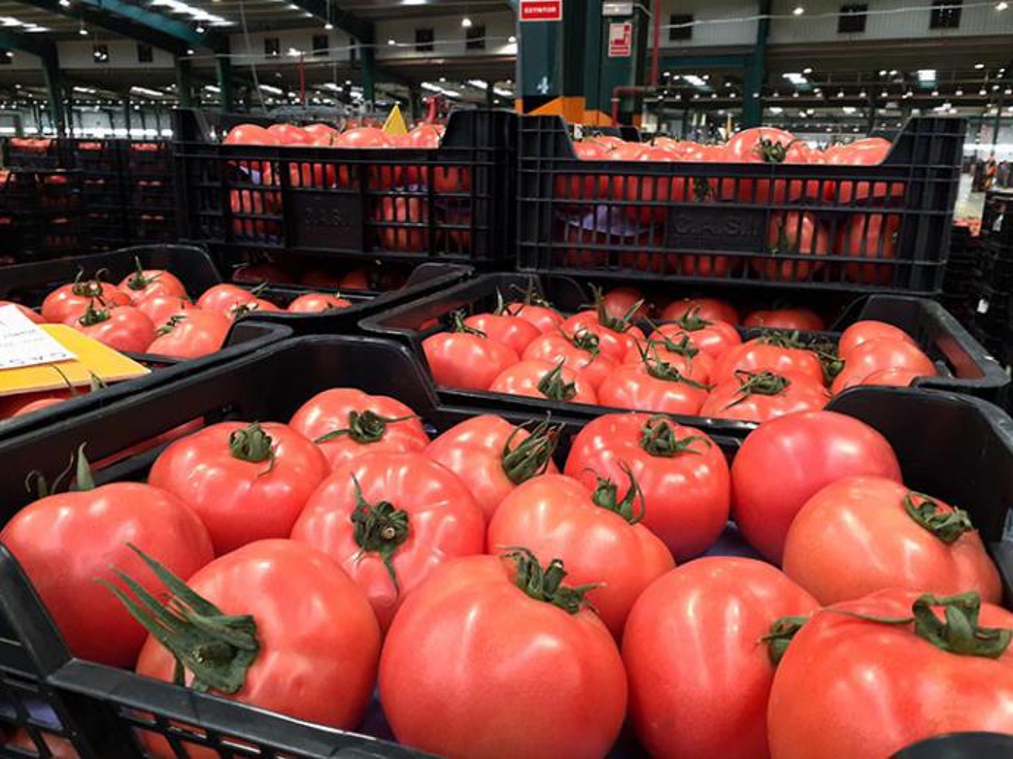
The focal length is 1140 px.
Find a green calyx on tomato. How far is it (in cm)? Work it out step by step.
Location: (193, 630)
Endpoints: (113, 568), (245, 676)
Size in the image = sqrt((245 - 113)**2 + (676 - 568)**2) = 171 px
Physical size ~ 6.0 cm
Distance from the camera = focal length * physical size / size in the image = 1140 * 6.0 / 171 = 40.0 cm
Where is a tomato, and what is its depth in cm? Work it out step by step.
Location: (284, 637)
Endpoints: (149, 637), (378, 637)
Size in the image = 378 - 149 = 229 px
Physical size ~ 8.4 cm
Distance from the camera = focal length * physical size / size in the image = 1140 * 8.4 / 229 = 41.8 cm
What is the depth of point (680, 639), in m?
0.427
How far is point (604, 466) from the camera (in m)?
0.559
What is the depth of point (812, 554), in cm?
48.5
